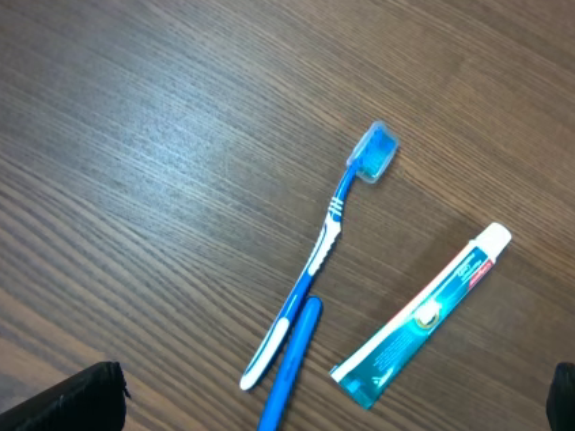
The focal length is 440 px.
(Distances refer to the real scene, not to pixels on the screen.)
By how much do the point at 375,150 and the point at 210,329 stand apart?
153 mm

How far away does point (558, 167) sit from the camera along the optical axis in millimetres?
294

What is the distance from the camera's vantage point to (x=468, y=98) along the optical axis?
300 millimetres

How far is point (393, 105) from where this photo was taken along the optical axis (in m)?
0.298

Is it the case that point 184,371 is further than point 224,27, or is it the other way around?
point 224,27

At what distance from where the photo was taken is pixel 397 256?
11.17 inches

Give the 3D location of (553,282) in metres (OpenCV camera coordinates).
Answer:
(0.183, 0.046, 0.283)

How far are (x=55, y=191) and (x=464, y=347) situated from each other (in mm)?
276

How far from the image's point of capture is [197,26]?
0.303m

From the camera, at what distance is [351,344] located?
0.276m

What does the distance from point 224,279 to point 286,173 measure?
0.255 ft

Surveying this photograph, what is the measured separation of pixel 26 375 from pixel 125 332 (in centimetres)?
6.0

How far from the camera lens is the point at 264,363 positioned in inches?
10.43

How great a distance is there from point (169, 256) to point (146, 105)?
98 millimetres

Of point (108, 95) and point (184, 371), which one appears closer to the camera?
point (184, 371)

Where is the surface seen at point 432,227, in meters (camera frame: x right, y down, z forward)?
(0.098, 0.008, 0.287)

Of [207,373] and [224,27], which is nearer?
[207,373]

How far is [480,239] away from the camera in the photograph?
269 millimetres

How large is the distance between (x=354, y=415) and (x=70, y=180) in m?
0.228

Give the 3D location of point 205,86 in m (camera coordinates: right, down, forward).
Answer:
(-0.052, -0.084, 0.298)

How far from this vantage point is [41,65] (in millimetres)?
298
